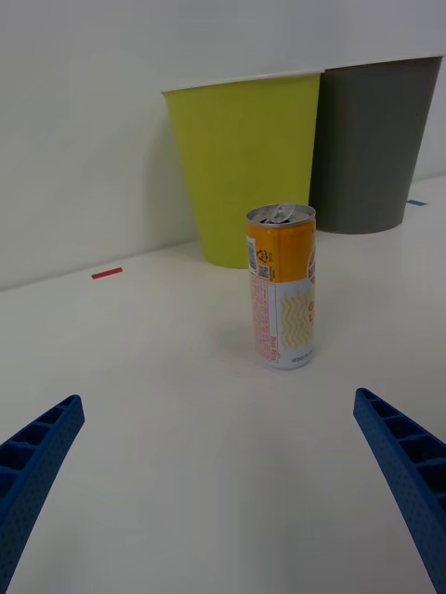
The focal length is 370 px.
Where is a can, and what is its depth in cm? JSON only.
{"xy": [281, 248], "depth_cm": 26.1}
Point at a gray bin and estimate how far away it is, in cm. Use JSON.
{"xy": [369, 135], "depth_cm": 49.5}
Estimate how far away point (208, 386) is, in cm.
31.1
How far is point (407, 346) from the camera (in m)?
0.325
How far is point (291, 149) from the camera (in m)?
0.436
